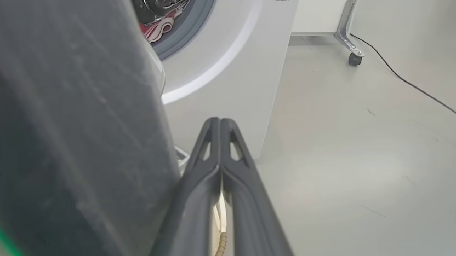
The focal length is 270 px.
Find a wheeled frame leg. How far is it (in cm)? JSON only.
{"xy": [357, 55], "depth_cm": 108.5}
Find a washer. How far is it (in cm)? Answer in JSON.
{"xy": [220, 50], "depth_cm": 46.1}
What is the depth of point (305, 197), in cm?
61.8
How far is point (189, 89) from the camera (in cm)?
48.7
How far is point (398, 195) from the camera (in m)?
0.641
